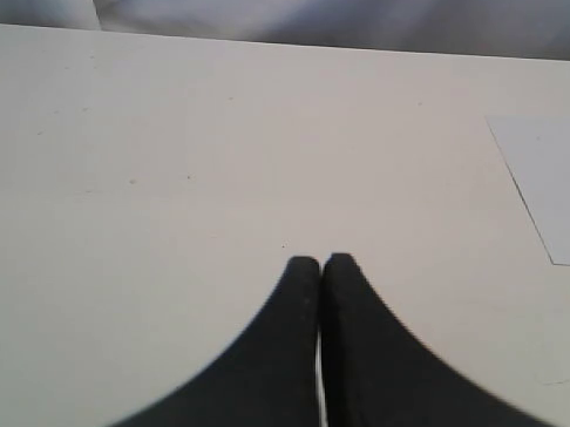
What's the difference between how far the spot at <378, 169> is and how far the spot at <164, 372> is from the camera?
About 14.9 cm
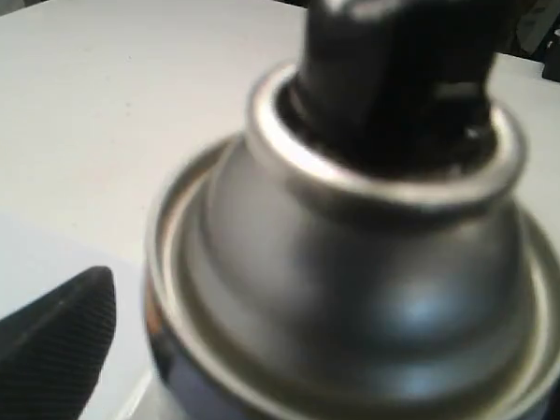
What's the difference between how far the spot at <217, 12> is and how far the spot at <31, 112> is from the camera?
About 17.0 cm
